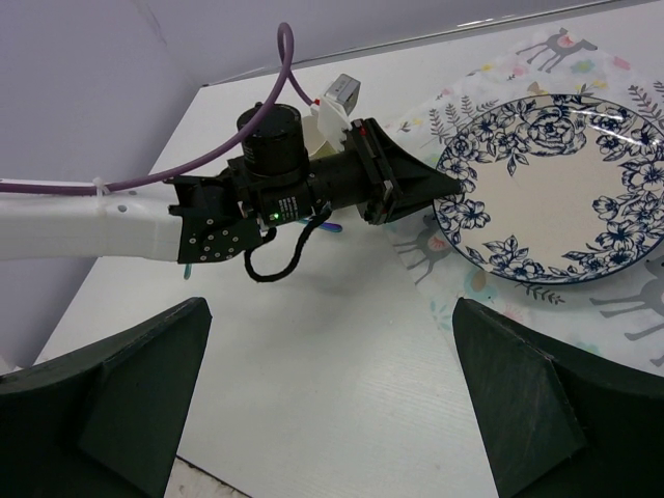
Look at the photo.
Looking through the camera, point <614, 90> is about four hundred seventy millimetres away.
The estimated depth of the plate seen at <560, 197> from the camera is four hundred one millimetres.
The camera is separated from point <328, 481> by three hundred ninety-eight millimetres.
